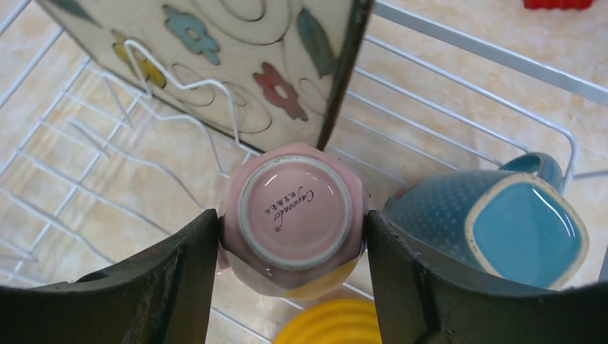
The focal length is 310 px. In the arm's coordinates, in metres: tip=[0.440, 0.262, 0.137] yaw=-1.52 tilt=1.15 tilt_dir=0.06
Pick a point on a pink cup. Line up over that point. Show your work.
Pink cup: pixel (292, 209)
Going straight down, the gripper lands at: (295, 216)
Error right in the picture: about 0.000 m
Error up in the picture: about -0.001 m
Picture right, in the arm's axes = (cos(yaw), sin(yaw)) = (cos(-1.52), sin(-1.52)) = (0.051, -0.999)
Picture up, in the arm's axes = (-sin(yaw), cos(yaw)) = (0.999, 0.051)
Move = error right * picture right + error up * picture up = 0.000 * (0.051, -0.999) + (-0.001) * (0.999, 0.051) = (-0.001, 0.000) m
Target = tip + move = (0.440, 0.262) + (-0.001, 0.000) = (0.439, 0.262) m
Distance to move = sqrt((-0.001)^2 + 0.000^2) = 0.001 m
Lined up before the move (within 0.02 m)? 0.001 < 0.02, so yes
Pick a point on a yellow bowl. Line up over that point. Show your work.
Yellow bowl: pixel (340, 320)
Going straight down, the gripper lands at: (295, 216)
Error right in the picture: about 0.029 m
Error up in the picture: about -0.058 m
Picture right, in the arm's axes = (cos(yaw), sin(yaw)) = (cos(-1.52), sin(-1.52)) = (0.051, -0.999)
Picture up, in the arm's axes = (-sin(yaw), cos(yaw)) = (0.999, 0.051)
Move = error right * picture right + error up * picture up = 0.029 * (0.051, -0.999) + (-0.058) * (0.999, 0.051) = (-0.056, -0.032) m
Target = tip + move = (0.440, 0.262) + (-0.056, -0.032) = (0.384, 0.230) m
Distance to move = sqrt((-0.056)^2 + (-0.032)^2) = 0.064 m
Lined up before the move (within 0.02 m)? 0.064 >= 0.02, so no
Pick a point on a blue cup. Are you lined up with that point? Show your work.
Blue cup: pixel (495, 218)
Going straight down, the gripper lands at: (295, 216)
Error right in the picture: about 0.089 m
Error up in the picture: about -0.003 m
Picture right, in the arm's axes = (cos(yaw), sin(yaw)) = (cos(-1.52), sin(-1.52)) = (0.051, -0.999)
Picture up, in the arm's axes = (-sin(yaw), cos(yaw)) = (0.999, 0.051)
Move = error right * picture right + error up * picture up = 0.089 * (0.051, -0.999) + (-0.003) * (0.999, 0.051) = (0.002, -0.089) m
Target = tip + move = (0.440, 0.262) + (0.002, -0.089) = (0.442, 0.173) m
Distance to move = sqrt(0.002^2 + (-0.089)^2) = 0.089 m
Lined up (within 0.02 m)? 0.089 >= 0.02, so no
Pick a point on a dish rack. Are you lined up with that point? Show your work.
Dish rack: pixel (83, 136)
Going straight down, the gripper lands at: (295, 216)
Error right in the picture: about -0.195 m
Error up in the picture: about 0.088 m
Picture right, in the arm's axes = (cos(yaw), sin(yaw)) = (cos(-1.52), sin(-1.52)) = (0.051, -0.999)
Picture up, in the arm's axes = (-sin(yaw), cos(yaw)) = (0.999, 0.051)
Move = error right * picture right + error up * picture up = -0.195 * (0.051, -0.999) + 0.088 * (0.999, 0.051) = (0.078, 0.199) m
Target = tip + move = (0.440, 0.262) + (0.078, 0.199) = (0.518, 0.461) m
Distance to move = sqrt(0.078^2 + 0.199^2) = 0.214 m
Lined up (within 0.02 m)? 0.214 >= 0.02, so no
